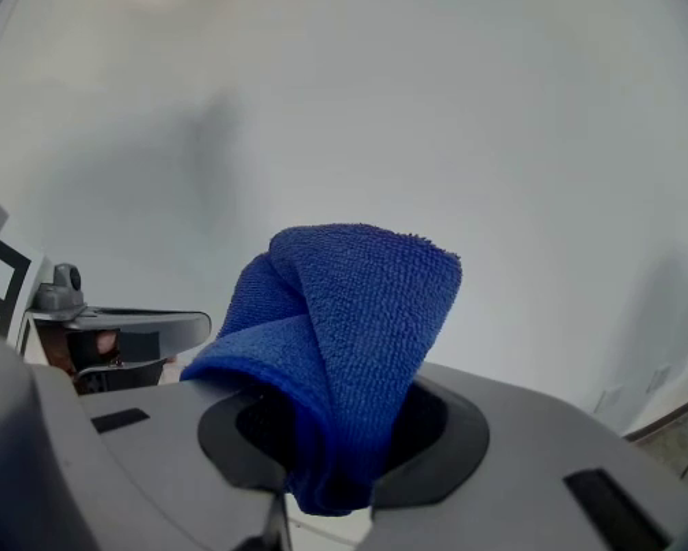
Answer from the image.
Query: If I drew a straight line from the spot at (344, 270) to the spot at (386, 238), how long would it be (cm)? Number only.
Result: 2
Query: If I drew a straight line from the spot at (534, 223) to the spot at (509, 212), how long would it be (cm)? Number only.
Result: 6
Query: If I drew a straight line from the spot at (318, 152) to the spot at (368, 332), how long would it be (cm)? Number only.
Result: 49
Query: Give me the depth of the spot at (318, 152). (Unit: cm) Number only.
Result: 44
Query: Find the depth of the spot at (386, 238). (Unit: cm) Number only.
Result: 7
